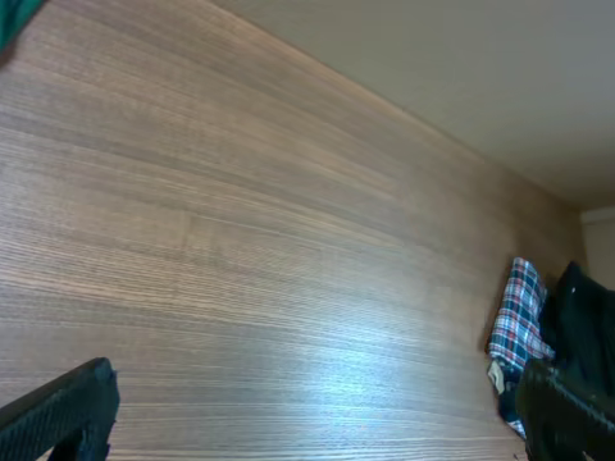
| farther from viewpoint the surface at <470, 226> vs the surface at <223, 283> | The surface at <470, 226> |
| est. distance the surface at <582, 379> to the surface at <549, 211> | 0.389 m |
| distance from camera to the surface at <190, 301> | 0.415 m |
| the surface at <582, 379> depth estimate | 0.647 m |
